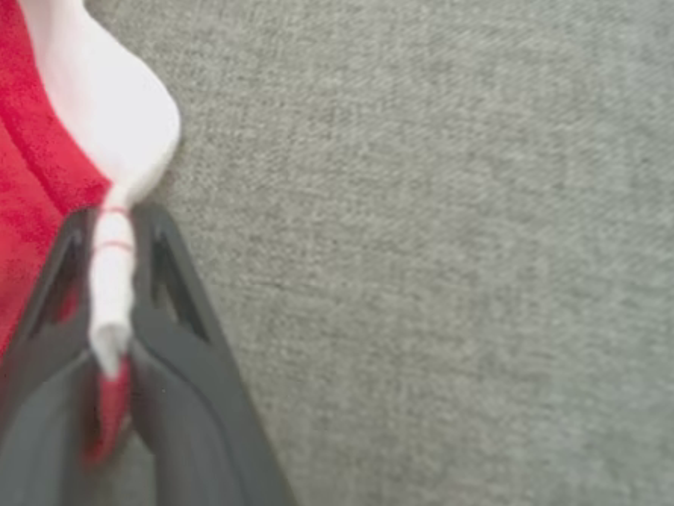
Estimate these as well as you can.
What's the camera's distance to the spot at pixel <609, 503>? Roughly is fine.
The spot at pixel <609, 503> lies at roughly 9cm from the camera.
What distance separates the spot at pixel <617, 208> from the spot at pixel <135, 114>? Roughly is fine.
distance from the spot at pixel <617, 208> to the spot at pixel <135, 114> is roughly 7cm
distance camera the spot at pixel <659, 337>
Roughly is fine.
The camera sees the spot at pixel <659, 337> at a depth of 10cm.
